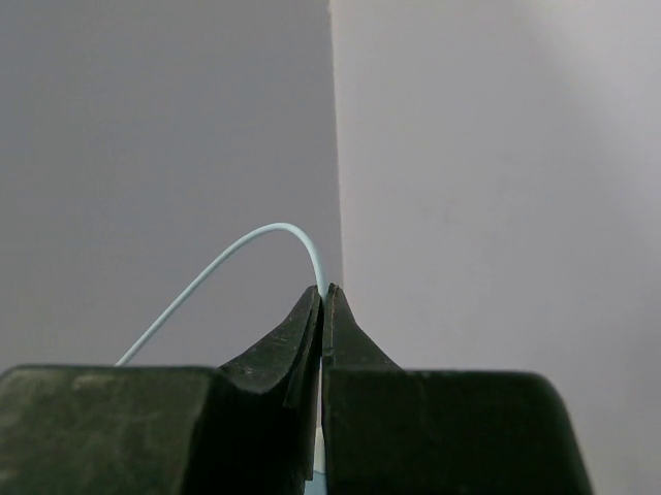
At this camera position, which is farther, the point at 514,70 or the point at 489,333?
the point at 489,333

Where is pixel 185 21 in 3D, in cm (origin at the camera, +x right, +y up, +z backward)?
(-17.0, 24.9, -44.6)

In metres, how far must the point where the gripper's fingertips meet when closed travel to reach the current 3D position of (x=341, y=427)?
0.119

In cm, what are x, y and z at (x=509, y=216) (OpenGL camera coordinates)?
(16.5, 2.8, -39.0)

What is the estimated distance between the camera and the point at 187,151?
48.2cm

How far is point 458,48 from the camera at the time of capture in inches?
15.72

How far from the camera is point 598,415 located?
36.6cm

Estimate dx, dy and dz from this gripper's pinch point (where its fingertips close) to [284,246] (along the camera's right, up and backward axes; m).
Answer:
(-0.075, 0.016, -0.455)

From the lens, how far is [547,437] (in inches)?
1.20

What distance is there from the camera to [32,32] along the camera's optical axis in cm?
37.0

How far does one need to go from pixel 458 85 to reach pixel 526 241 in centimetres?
17.1

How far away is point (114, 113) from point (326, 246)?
0.341m

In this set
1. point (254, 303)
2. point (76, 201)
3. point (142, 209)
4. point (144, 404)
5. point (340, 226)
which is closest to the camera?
point (144, 404)

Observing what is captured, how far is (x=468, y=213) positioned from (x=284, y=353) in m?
0.383

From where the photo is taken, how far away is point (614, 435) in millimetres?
359

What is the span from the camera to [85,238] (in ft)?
1.442

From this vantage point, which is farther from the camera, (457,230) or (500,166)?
(457,230)

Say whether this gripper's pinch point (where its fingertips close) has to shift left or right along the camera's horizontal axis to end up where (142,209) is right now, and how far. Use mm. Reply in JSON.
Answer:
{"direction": "left", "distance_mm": 222}

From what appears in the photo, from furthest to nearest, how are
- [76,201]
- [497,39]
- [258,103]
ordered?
[258,103], [76,201], [497,39]

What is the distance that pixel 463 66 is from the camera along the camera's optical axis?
15.69 inches

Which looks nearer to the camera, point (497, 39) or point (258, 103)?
point (497, 39)

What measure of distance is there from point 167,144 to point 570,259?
0.435 meters

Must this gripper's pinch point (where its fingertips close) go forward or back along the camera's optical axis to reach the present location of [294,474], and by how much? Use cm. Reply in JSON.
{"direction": "back", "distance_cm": 7.4}

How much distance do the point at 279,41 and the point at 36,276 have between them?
39.5 centimetres

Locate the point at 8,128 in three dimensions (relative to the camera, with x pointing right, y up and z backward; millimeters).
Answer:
(-311, 110, -378)

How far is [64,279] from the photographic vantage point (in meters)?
0.438

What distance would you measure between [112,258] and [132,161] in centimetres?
11.3
